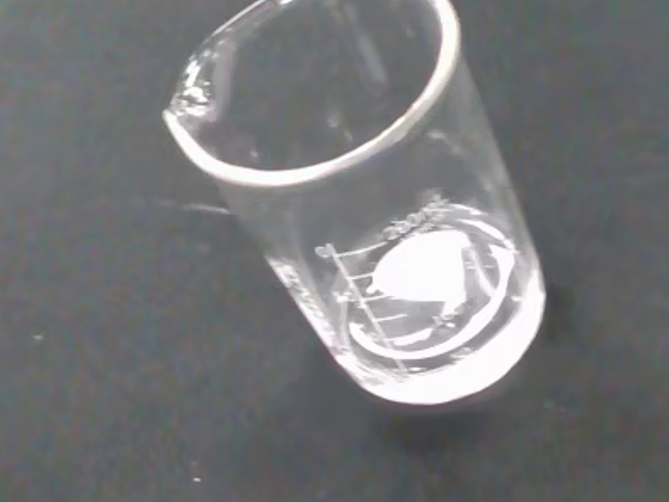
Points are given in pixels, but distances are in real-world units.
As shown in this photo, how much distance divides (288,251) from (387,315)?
0.031 meters

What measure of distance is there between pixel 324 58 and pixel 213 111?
0.031m

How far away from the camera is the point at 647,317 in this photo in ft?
0.912

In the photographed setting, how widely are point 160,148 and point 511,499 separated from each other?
0.685 ft

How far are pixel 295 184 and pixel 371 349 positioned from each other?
0.212 ft

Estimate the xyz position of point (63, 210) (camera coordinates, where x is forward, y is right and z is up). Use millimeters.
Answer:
(402, -101, 15)

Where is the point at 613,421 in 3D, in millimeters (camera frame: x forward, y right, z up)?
(262, 72, -44)

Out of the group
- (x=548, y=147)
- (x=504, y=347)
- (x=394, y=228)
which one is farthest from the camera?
(x=548, y=147)

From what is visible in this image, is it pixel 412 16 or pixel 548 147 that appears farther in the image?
pixel 548 147

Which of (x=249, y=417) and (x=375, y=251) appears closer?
(x=375, y=251)

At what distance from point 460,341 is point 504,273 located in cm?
2.1

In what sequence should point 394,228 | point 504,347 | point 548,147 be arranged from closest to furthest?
point 394,228, point 504,347, point 548,147

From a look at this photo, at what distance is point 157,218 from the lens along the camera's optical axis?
379 millimetres

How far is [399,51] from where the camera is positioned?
0.846ft

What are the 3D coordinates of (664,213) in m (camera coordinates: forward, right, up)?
(0.298, 0.096, 0.011)

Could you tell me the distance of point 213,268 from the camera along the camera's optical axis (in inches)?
13.88

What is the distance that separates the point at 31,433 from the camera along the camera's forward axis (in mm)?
335

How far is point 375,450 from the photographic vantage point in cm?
28.3

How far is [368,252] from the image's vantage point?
0.796 ft

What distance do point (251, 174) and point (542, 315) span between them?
4.09 inches

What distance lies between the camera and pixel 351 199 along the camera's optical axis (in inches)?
8.98

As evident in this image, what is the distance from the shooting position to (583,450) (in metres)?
0.260

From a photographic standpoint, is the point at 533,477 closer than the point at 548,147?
Yes
